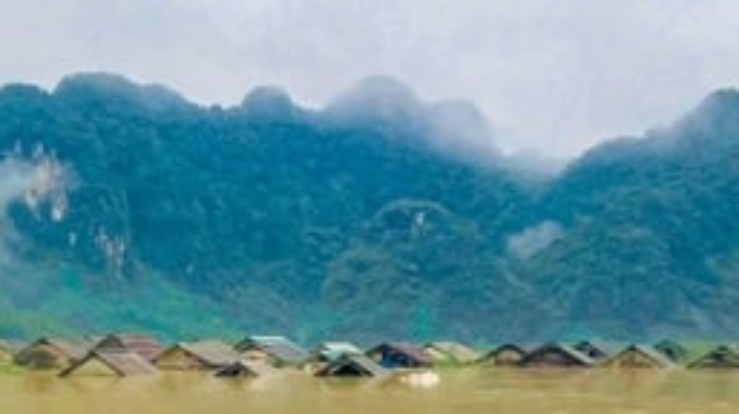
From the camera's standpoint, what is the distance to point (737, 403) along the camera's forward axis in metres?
33.0

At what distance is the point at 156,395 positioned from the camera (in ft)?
116

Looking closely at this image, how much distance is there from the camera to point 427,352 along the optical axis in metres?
64.3

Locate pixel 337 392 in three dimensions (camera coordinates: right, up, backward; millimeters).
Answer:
(-862, -4963, -38459)

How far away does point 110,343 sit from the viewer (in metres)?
54.9

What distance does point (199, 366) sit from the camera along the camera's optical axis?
2109 inches

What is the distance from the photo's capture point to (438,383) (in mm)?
44752

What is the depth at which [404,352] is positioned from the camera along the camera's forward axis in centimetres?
5944

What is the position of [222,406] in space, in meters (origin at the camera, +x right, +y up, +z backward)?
(-3.12, -4.27, -30.40)

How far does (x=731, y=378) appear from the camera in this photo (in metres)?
52.3

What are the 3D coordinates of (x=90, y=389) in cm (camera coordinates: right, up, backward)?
(-756, -498, -3834)

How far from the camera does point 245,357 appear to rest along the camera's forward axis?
5729cm

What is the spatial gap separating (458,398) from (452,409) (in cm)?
553
